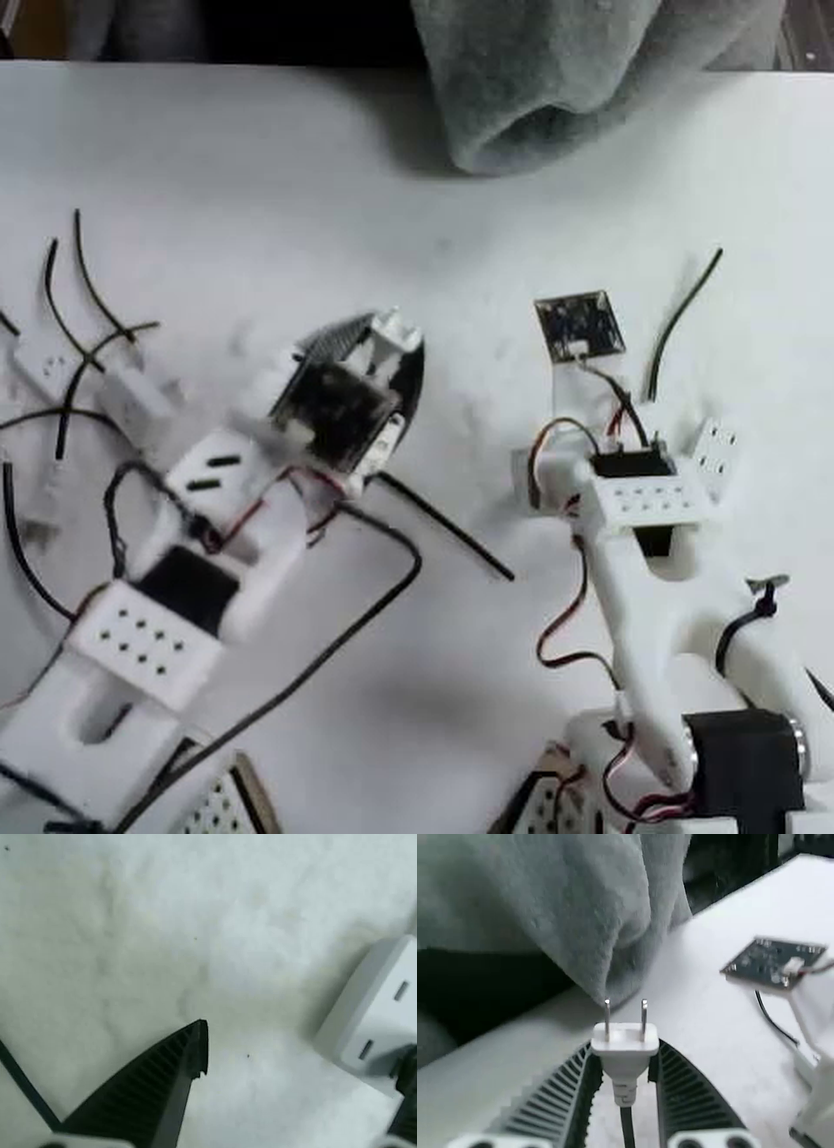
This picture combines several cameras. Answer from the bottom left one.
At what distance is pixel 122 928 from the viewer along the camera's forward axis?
135mm

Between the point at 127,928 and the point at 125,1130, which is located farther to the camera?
the point at 127,928

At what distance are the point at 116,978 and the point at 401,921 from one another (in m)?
0.108

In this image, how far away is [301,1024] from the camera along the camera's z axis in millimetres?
136

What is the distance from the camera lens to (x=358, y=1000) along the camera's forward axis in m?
0.122

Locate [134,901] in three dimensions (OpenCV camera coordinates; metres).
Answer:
(-0.027, -0.033, 0.134)

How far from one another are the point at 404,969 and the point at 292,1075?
0.055 m

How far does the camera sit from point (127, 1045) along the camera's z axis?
14.0 centimetres

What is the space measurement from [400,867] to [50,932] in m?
0.131

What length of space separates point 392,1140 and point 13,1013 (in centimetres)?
13.2

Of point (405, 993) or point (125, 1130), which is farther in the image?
point (405, 993)

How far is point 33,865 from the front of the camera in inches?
5.30

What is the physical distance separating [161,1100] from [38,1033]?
0.230 feet

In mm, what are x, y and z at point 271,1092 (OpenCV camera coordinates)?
(24, 39, 139)

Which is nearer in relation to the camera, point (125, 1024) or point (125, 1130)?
point (125, 1130)

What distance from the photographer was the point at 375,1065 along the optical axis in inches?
4.58

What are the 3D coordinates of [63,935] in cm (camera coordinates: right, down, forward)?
(-5.4, -2.1, 13.7)

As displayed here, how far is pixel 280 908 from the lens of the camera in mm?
132

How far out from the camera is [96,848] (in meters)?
0.132

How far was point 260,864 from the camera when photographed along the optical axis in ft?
0.427
